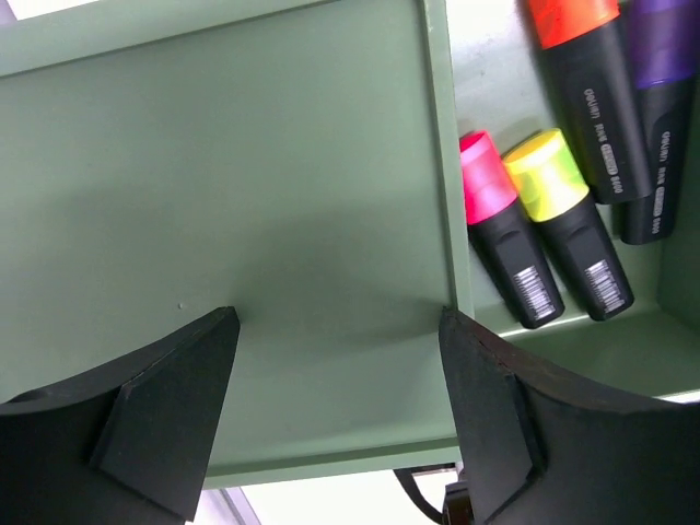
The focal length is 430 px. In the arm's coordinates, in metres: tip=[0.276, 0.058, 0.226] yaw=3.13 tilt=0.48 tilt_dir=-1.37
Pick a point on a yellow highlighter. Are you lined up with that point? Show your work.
Yellow highlighter: pixel (543, 170)
Going straight down, the gripper lands at: (336, 311)
Gap right in the picture: about 0.082 m
Gap up in the picture: about 0.040 m
Picture right, in the arm's axes = (cos(yaw), sin(yaw)) = (cos(3.13), sin(3.13)) = (-1.000, 0.012)
Picture up, in the arm's axes = (-sin(yaw), cos(yaw)) = (-0.012, -1.000)
Move = gap right * picture right + gap up * picture up = 0.082 * (-1.000, 0.012) + 0.040 * (-0.012, -1.000) = (-0.082, -0.039) m
Goal = tip + move = (0.276, 0.058) + (-0.082, -0.039) = (0.194, 0.019) m
Distance to move = sqrt((-0.082)^2 + (-0.039)^2) = 0.091 m
Lined up (within 0.02 m)? 0.091 >= 0.02, so no
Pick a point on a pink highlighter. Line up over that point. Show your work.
Pink highlighter: pixel (501, 234)
Going straight down, the gripper lands at: (336, 311)
Gap right in the picture: about 0.067 m
Gap up in the picture: about 0.011 m
Picture right, in the arm's axes = (cos(yaw), sin(yaw)) = (cos(3.13), sin(3.13)) = (-1.000, 0.012)
Picture up, in the arm's axes = (-sin(yaw), cos(yaw)) = (-0.012, -1.000)
Move = gap right * picture right + gap up * picture up = 0.067 * (-1.000, 0.012) + 0.011 * (-0.012, -1.000) = (-0.067, -0.010) m
Goal = tip + move = (0.276, 0.058) + (-0.067, -0.010) = (0.209, 0.048) m
Distance to move = sqrt((-0.067)^2 + (-0.010)^2) = 0.068 m
Already lined up (within 0.02 m)? 0.068 >= 0.02, so no
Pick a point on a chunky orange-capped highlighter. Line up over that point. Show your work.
Chunky orange-capped highlighter: pixel (562, 21)
Going straight down, the gripper lands at: (336, 311)
Gap right in the picture: about 0.079 m
Gap up in the picture: about 0.096 m
Picture right, in the arm's axes = (cos(yaw), sin(yaw)) = (cos(3.13), sin(3.13)) = (-1.000, 0.012)
Picture up, in the arm's axes = (-sin(yaw), cos(yaw)) = (-0.012, -1.000)
Move = gap right * picture right + gap up * picture up = 0.079 * (-1.000, 0.012) + 0.096 * (-0.012, -1.000) = (-0.080, -0.095) m
Goal = tip + move = (0.276, 0.058) + (-0.080, -0.095) = (0.196, -0.037) m
Distance to move = sqrt((-0.080)^2 + (-0.095)^2) = 0.124 m
Already lined up (within 0.02 m)? 0.124 >= 0.02, so no
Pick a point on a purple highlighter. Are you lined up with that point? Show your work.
Purple highlighter: pixel (662, 30)
Going straight down, the gripper lands at: (336, 311)
Gap right in the picture: about 0.117 m
Gap up in the picture: about 0.092 m
Picture right, in the arm's axes = (cos(yaw), sin(yaw)) = (cos(3.13), sin(3.13)) = (-1.000, 0.012)
Picture up, in the arm's axes = (-sin(yaw), cos(yaw)) = (-0.012, -1.000)
Move = gap right * picture right + gap up * picture up = 0.117 * (-1.000, 0.012) + 0.092 * (-0.012, -1.000) = (-0.118, -0.091) m
Goal = tip + move = (0.276, 0.058) + (-0.118, -0.091) = (0.158, -0.033) m
Distance to move = sqrt((-0.118)^2 + (-0.091)^2) = 0.149 m
Lined up (within 0.02 m)? 0.149 >= 0.02, so no
